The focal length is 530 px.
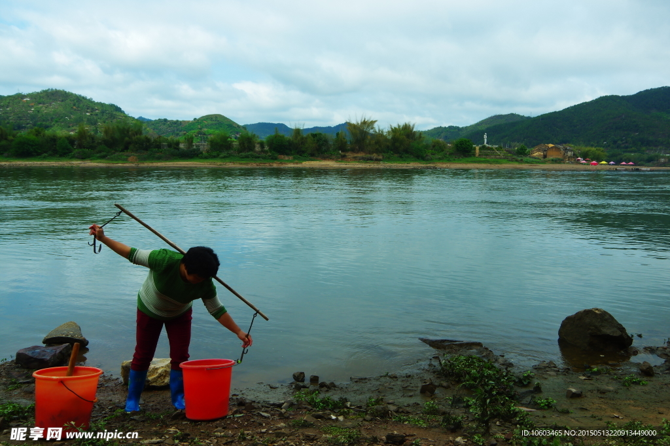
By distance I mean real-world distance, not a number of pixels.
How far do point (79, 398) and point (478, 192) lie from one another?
110ft

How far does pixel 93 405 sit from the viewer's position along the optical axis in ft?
15.6

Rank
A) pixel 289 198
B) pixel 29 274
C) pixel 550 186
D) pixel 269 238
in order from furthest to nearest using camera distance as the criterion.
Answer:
pixel 550 186 → pixel 289 198 → pixel 269 238 → pixel 29 274

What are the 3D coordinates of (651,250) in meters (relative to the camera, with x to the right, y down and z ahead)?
(8.77, 0.76, 14.56)

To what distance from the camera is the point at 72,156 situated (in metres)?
74.1

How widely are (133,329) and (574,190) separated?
37.4m

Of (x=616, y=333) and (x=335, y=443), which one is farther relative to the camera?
(x=616, y=333)

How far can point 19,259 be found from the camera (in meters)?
12.1

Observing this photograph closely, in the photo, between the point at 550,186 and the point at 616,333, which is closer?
the point at 616,333

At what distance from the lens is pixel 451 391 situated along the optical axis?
5641 mm

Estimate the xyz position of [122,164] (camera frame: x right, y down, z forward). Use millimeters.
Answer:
(-28963, -8008, 71438)

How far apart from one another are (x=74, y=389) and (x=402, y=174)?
187 ft

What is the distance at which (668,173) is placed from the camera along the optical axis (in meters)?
79.9

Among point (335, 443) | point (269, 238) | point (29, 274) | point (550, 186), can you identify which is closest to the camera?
point (335, 443)

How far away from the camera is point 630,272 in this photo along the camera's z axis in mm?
11859

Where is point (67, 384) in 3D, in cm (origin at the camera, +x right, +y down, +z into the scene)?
(-205, 124, 404)

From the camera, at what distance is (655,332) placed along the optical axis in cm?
793

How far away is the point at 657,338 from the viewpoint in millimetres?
7645

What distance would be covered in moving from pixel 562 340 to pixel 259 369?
4279 millimetres

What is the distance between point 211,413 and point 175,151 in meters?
77.2

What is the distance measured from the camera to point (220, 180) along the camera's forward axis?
44719 millimetres

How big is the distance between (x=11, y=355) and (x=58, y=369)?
281cm

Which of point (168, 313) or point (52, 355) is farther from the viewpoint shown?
point (52, 355)
